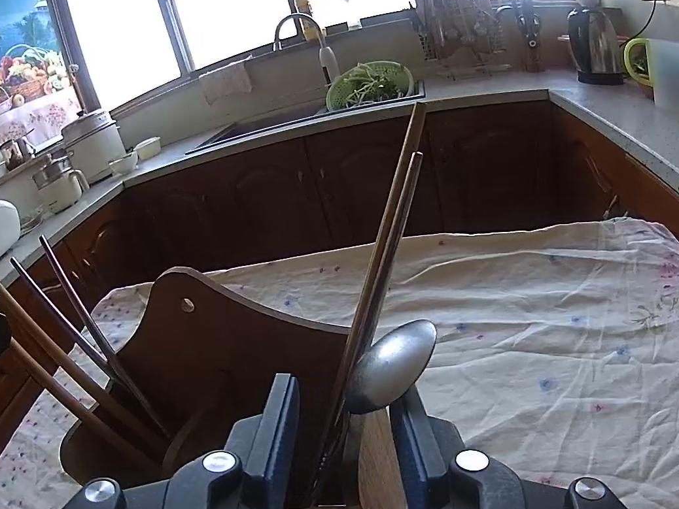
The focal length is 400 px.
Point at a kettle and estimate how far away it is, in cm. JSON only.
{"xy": [593, 38], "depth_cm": 81.2}
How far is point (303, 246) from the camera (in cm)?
134.4
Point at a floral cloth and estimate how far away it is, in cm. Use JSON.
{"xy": [593, 351], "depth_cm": 28.0}
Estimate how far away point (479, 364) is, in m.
0.310
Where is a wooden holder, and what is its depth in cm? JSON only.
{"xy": [205, 351], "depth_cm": 17.3}
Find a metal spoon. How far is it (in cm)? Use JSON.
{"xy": [394, 362], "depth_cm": 10.9}
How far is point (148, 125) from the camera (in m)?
1.757
